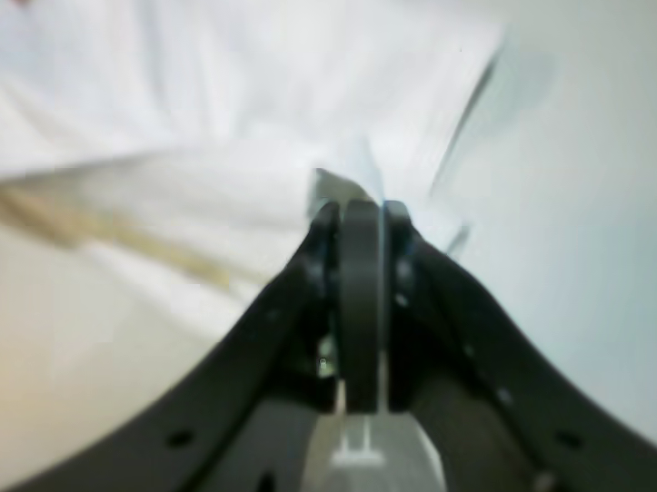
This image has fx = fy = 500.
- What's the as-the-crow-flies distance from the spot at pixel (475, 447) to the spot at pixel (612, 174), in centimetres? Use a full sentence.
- From the spot at pixel (475, 447) to the spot at pixel (612, 174) it is 16.7 centimetres.
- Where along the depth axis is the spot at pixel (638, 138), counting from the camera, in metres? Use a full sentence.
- The z-distance from the camera to the spot at pixel (638, 138) is 0.191 metres.
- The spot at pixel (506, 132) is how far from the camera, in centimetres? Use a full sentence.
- The z-distance from the camera to the spot at pixel (506, 132) is 20.1 centimetres.
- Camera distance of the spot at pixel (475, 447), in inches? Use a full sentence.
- Measured from the camera, the spot at pixel (475, 447) is 2.7 inches away.
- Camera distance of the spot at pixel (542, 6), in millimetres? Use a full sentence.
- The camera is separated from the spot at pixel (542, 6) by 204 millimetres.
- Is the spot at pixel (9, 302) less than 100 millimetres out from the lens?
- no
